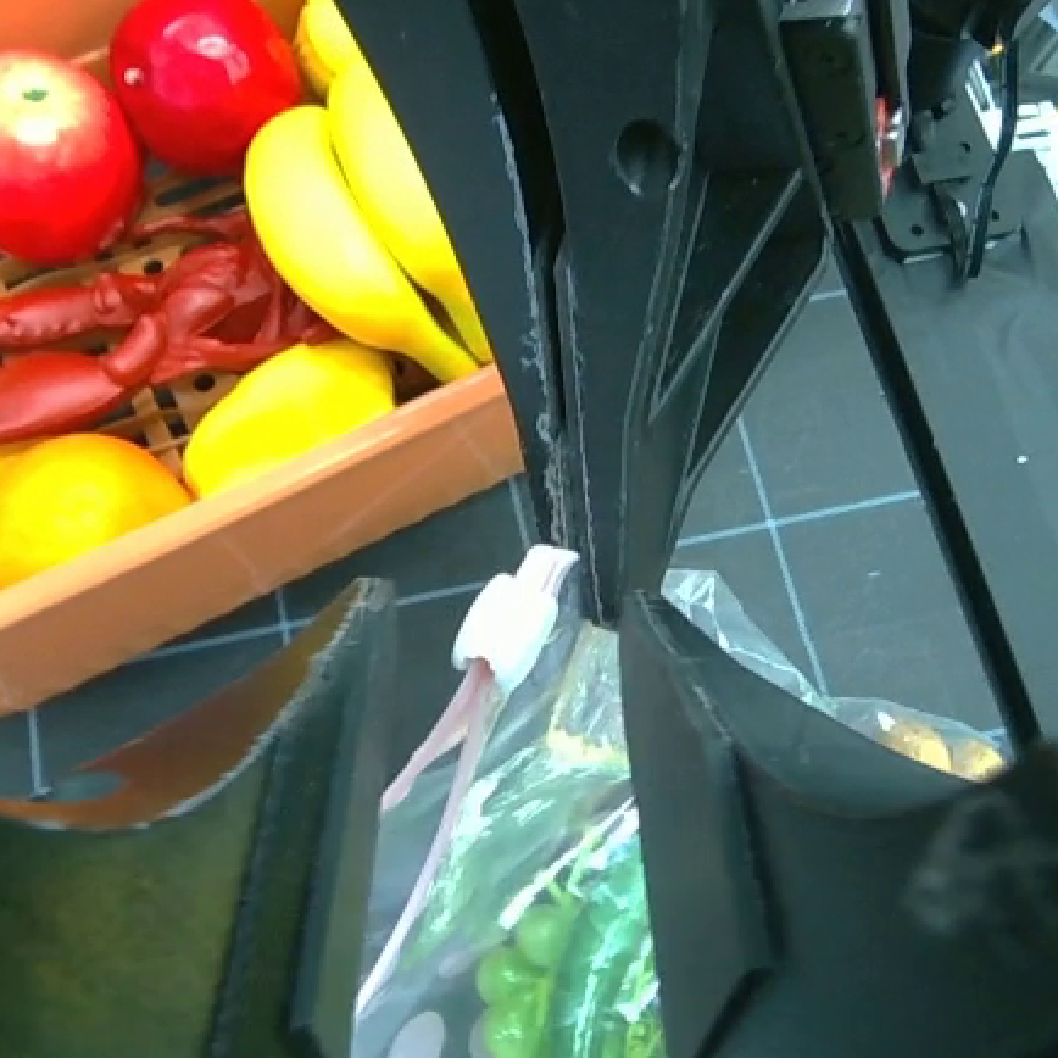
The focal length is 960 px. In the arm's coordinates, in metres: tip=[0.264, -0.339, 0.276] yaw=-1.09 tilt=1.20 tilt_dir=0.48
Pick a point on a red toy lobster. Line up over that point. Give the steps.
Red toy lobster: at (218, 310)
Going straight down, the gripper lands at: (504, 610)
Gap right in the image ≈ -0.116 m
Gap up in the image ≈ 0.156 m
Image right, in the arm's axes = (cos(yaw), sin(yaw)) = (cos(-1.09), sin(-1.09)) = (0.462, -0.887)
Image up, in the arm's axes = (-sin(yaw), cos(yaw)) = (0.887, 0.462)
Move = gap right · image right + gap up · image up = -0.116 · (0.462, -0.887) + 0.156 · (0.887, 0.462) = (0.085, 0.175) m
Goal = tip + move = (0.264, -0.339) + (0.085, 0.175) = (0.349, -0.164) m
Distance to move = √(0.085² + 0.175²) = 0.195 m
Already lined up (within 0.02 m)? 0.195 ≥ 0.02, so no
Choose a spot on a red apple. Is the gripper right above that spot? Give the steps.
Red apple: at (32, 140)
Going straight down, the gripper lands at: (504, 610)
Gap right in the image ≈ -0.186 m
Gap up in the image ≈ 0.217 m
Image right, in the arm's axes = (cos(yaw), sin(yaw)) = (cos(-1.09), sin(-1.09)) = (0.462, -0.887)
Image up, in the arm's axes = (-sin(yaw), cos(yaw)) = (0.887, 0.462)
Move = gap right · image right + gap up · image up = -0.186 · (0.462, -0.887) + 0.217 · (0.887, 0.462) = (0.107, 0.265) m
Goal = tip + move = (0.264, -0.339) + (0.107, 0.265) = (0.371, -0.074) m
Distance to move = √(0.107² + 0.265²) = 0.286 m
Lined up (within 0.02 m)? 0.286 ≥ 0.02, so no
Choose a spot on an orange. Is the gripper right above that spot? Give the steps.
Orange: at (71, 493)
Going straight down, the gripper lands at: (504, 610)
Gap right in the image ≈ -0.149 m
Gap up in the image ≈ 0.072 m
Image right, in the arm's axes = (cos(yaw), sin(yaw)) = (cos(-1.09), sin(-1.09)) = (0.462, -0.887)
Image up, in the arm's axes = (-sin(yaw), cos(yaw)) = (0.887, 0.462)
Move = gap right · image right + gap up · image up = -0.149 · (0.462, -0.887) + 0.072 · (0.887, 0.462) = (-0.005, 0.165) m
Goal = tip + move = (0.264, -0.339) + (-0.005, 0.165) = (0.259, -0.174) m
Distance to move = √((-0.005)² + 0.165²) = 0.165 m
Lined up (within 0.02 m)? 0.165 ≥ 0.02, so no
